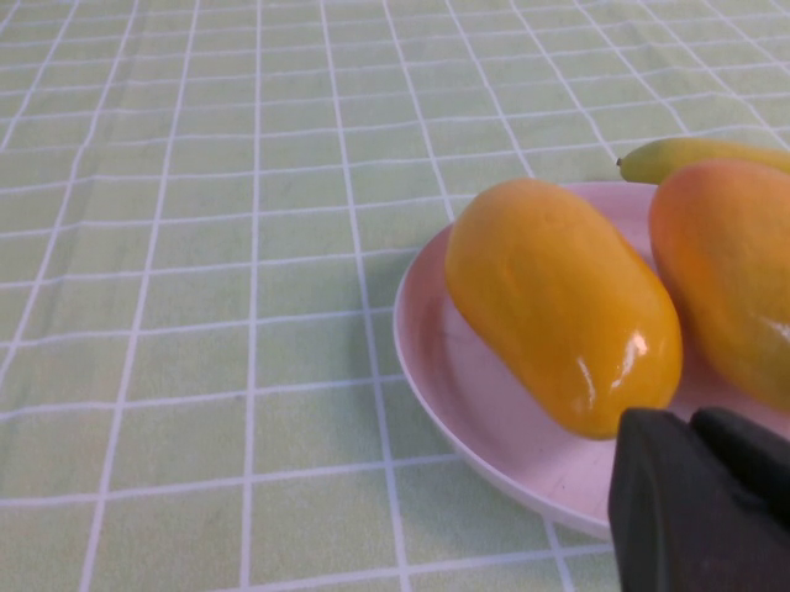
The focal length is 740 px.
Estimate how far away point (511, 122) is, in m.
0.433
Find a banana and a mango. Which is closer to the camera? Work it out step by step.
Banana: pixel (654, 160), depth ≈ 35.1 cm
Mango: pixel (544, 278), depth ≈ 24.5 cm
Comparison: 24.5 < 35.1
Answer: mango
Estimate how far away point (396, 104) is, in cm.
45.4
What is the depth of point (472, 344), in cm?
29.6
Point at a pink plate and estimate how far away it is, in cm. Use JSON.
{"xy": [552, 469], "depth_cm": 25.2}
